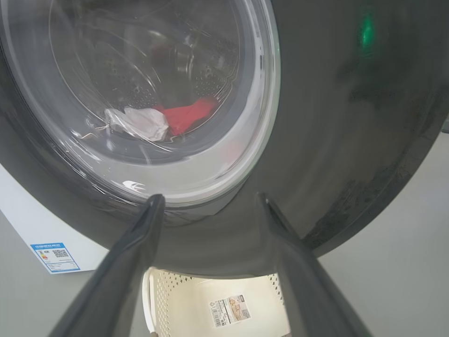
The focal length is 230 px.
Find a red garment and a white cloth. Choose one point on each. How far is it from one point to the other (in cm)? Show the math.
Red garment: at (181, 115), depth ≈ 44.2 cm
White cloth: at (143, 122), depth ≈ 44.0 cm
Gap across the image ≈ 7.3 cm
Depth gap = 44.2 - 44.0 = 0.2 cm
Straight-line distance = sqrt(gap across the image^2 + depth gap^2) = sqrt(7.3^2 + 0.2^2) = 7.3 cm
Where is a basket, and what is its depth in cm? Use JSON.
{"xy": [193, 307], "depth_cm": 52.6}
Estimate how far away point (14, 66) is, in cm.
29.3
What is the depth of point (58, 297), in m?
0.533
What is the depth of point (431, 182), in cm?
91.1
